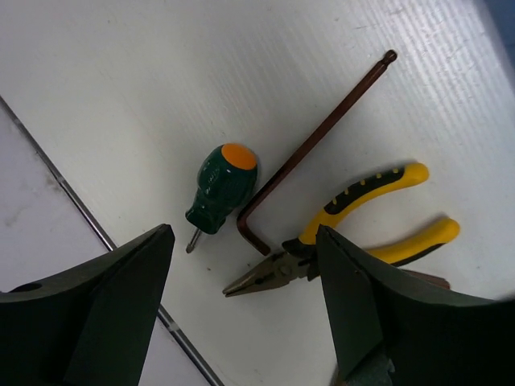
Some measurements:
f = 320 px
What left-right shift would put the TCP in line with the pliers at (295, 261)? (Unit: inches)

Relative to the jaws, the side-to-side position of the pliers at (295, 261) is 1.2 in to the right.

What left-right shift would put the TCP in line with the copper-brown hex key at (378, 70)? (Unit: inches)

Relative to the jaws, the side-to-side position of the copper-brown hex key at (378, 70) is 2.7 in to the right.

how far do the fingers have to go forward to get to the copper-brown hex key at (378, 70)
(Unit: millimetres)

Looking down the gripper's axis, the fingertips are behind the copper-brown hex key at (378, 70) by 74 mm.

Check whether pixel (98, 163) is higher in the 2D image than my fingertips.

Yes.

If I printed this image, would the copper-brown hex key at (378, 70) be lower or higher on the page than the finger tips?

The copper-brown hex key at (378, 70) is higher in the image.

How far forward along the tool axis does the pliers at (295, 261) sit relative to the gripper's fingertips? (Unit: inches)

Measured along the approach axis, the fingertips are short of the pliers at (295, 261) by 0.7 in.

